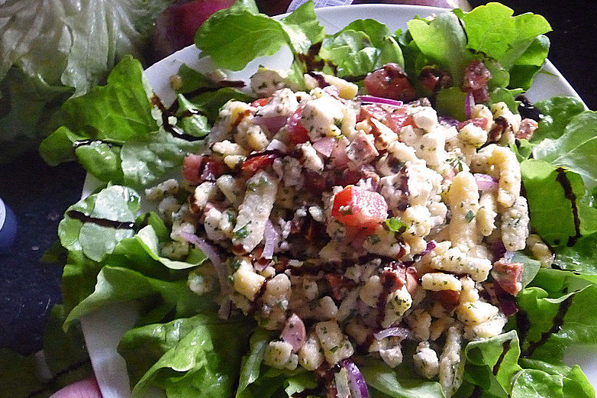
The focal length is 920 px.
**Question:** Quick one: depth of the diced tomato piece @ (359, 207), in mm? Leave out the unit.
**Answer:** 407

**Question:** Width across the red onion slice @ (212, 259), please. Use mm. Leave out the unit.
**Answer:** 5

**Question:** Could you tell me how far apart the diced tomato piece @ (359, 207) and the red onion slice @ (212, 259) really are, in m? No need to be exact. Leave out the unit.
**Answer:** 0.07

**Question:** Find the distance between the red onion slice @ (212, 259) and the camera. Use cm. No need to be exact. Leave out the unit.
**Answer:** 42

